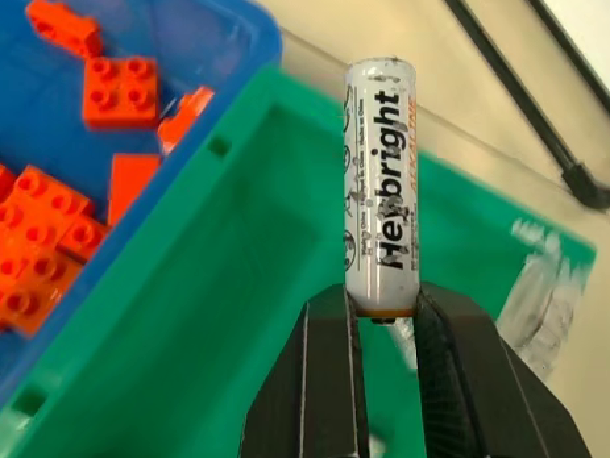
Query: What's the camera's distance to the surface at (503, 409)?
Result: 6.1 centimetres from the camera.
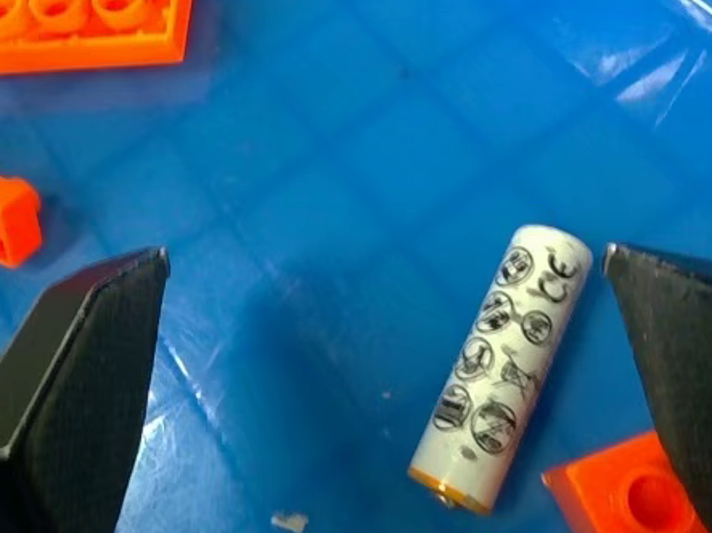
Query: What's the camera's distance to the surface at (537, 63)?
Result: 13.5 centimetres from the camera.
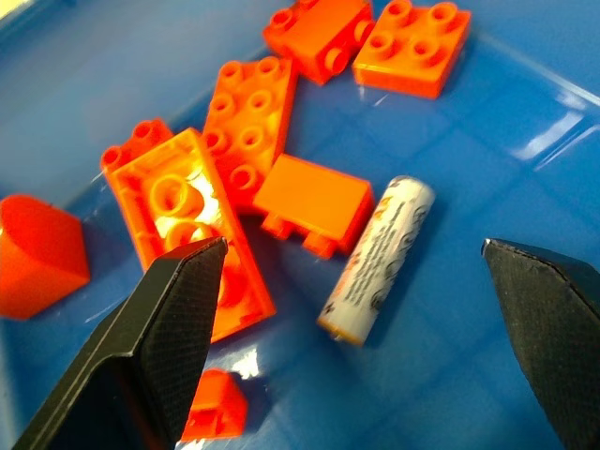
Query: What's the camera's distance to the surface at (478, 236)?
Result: 10.6 centimetres from the camera.
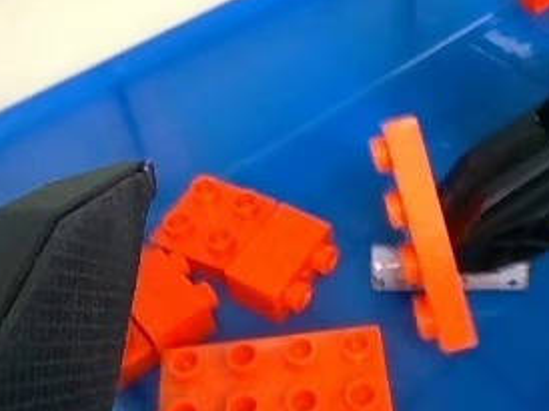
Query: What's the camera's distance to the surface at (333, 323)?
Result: 23.2 centimetres from the camera.
